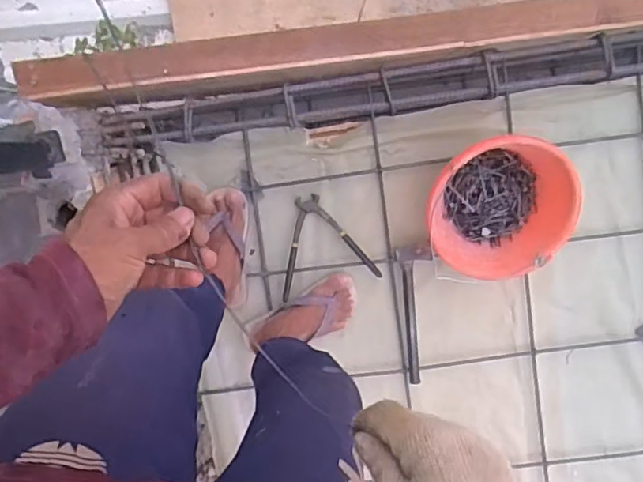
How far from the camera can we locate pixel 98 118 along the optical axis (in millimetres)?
1033

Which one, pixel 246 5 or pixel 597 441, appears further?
pixel 246 5

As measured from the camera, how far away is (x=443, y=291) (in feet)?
3.73

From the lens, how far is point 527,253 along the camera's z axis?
3.327 ft

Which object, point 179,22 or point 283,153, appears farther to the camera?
point 179,22

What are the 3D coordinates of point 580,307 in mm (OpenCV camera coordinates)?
(514, 133, 1147)

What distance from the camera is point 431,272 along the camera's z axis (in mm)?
1112

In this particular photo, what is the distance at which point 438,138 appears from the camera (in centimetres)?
110.6

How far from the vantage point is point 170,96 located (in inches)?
38.94

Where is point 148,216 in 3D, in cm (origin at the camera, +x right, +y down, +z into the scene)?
(-12.6, -1.8, 42.1)

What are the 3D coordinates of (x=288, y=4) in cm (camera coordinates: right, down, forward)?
(-10.1, -72.9, 177.9)

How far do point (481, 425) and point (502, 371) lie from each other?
12.2cm

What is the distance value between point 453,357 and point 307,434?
25.80 inches

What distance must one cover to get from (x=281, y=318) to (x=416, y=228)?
12.48 inches

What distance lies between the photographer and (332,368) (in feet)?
2.56

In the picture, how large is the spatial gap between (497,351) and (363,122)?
535 mm

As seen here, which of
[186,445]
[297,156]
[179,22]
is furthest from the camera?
[179,22]

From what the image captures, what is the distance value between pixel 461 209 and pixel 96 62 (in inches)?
26.67

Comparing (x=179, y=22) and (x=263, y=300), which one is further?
(x=179, y=22)

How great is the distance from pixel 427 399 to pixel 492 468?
0.84 metres

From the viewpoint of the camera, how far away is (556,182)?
941 millimetres

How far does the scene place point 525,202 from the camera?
1053 millimetres

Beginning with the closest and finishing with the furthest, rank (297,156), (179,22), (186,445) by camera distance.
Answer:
(186,445), (297,156), (179,22)
